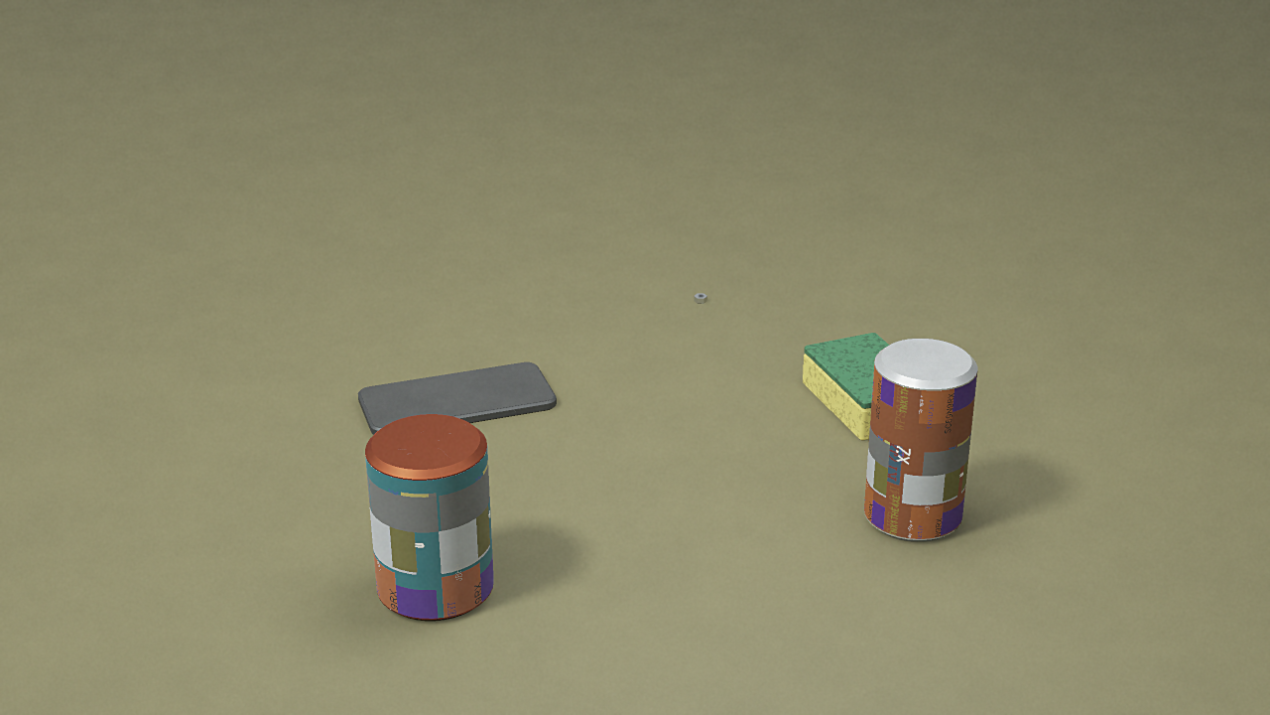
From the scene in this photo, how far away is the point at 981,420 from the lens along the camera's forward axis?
1.308m

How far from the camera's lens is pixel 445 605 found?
1.082 metres

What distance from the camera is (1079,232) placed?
5.282 feet

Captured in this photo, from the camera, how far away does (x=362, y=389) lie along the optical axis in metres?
1.334

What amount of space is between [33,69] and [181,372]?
805 millimetres

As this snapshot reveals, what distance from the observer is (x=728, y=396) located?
1.341 meters

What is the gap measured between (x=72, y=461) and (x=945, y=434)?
2.021ft

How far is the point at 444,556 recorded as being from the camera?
1065mm

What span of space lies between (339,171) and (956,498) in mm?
822

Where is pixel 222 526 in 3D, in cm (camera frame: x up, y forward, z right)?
(-11.4, 118.4, -27.8)

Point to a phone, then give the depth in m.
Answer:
(460, 395), 1.326 m

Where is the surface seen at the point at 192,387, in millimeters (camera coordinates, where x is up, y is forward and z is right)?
(-23, 1354, -341)

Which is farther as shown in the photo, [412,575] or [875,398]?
[875,398]

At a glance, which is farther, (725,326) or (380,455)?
(725,326)

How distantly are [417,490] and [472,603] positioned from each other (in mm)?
95

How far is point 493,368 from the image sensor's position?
1.363 meters

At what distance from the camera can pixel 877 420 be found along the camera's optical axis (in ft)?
3.748

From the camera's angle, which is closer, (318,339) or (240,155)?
(318,339)
